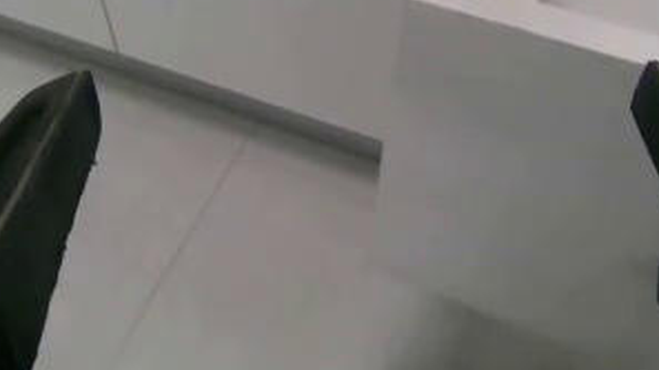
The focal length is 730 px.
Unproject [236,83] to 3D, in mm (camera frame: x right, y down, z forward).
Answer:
(-101, -111, 777)

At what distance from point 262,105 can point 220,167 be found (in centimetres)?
8.9

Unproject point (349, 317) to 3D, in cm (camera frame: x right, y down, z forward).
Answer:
(1.8, 13.2, 76.4)

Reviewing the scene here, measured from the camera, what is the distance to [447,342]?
75.1 cm

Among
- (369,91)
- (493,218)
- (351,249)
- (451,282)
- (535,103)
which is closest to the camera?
(535,103)

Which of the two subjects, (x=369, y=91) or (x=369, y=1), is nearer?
(x=369, y=1)

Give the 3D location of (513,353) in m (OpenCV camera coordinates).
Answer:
(0.179, 0.163, 0.743)

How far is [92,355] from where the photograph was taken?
0.742m

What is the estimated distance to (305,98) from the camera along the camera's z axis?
0.756 m

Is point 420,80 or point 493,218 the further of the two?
point 493,218

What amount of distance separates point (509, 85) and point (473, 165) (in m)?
0.053

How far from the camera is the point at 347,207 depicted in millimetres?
832

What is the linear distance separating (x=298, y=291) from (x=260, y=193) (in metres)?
0.126

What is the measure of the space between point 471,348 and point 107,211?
0.418m

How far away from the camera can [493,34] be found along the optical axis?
0.268 metres

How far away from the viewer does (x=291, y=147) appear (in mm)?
873

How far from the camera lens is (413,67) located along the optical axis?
29.5 cm

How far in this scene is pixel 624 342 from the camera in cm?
38.9

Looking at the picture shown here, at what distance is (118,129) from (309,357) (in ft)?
1.199

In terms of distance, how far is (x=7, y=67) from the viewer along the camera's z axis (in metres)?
0.923

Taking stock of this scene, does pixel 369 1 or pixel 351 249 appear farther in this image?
pixel 351 249

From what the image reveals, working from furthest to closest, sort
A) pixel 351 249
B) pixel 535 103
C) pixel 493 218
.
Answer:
pixel 351 249 → pixel 493 218 → pixel 535 103

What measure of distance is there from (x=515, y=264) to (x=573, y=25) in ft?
0.480
